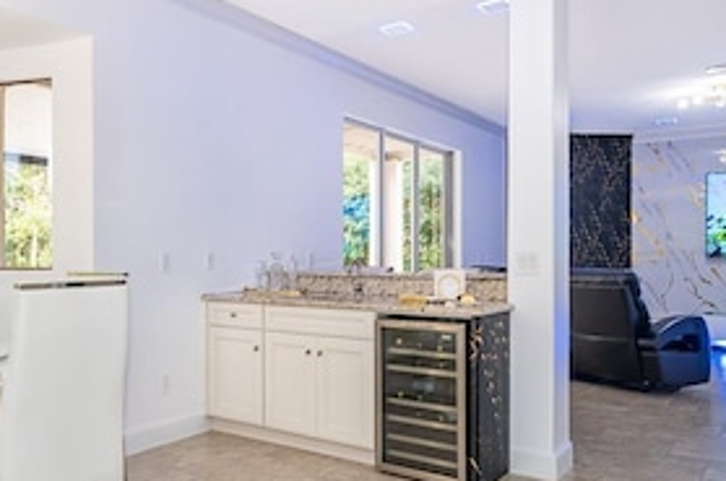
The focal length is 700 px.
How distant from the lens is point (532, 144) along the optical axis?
3943mm

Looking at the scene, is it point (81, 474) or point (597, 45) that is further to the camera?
point (597, 45)

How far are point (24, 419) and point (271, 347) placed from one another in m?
2.41

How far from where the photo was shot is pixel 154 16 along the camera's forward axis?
4.26 meters

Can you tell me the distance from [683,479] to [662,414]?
165 centimetres

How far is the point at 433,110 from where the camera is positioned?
8195 millimetres

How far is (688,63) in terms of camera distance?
690 cm

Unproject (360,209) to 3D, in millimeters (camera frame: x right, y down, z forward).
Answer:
(-104, -302, 7250)

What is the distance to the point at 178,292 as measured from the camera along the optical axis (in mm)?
4413

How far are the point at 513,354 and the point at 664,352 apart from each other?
9.26 feet

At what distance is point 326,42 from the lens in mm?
5765

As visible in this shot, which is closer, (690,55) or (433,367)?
(433,367)

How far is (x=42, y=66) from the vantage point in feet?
13.1

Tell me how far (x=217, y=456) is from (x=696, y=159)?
27.3ft

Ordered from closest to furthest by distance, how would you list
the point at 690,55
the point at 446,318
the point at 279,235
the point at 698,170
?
the point at 446,318 < the point at 279,235 < the point at 690,55 < the point at 698,170

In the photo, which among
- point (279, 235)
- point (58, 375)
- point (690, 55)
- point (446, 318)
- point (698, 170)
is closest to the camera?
point (58, 375)

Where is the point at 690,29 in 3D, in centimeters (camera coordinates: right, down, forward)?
(236, -157, 590)

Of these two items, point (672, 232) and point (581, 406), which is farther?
point (672, 232)

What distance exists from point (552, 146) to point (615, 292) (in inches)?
112

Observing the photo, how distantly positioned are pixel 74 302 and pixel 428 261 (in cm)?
667

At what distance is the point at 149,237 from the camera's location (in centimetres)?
419

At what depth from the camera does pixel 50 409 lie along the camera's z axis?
6.66 ft

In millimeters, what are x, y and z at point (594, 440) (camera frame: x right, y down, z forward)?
(1409, 1296, 4796)
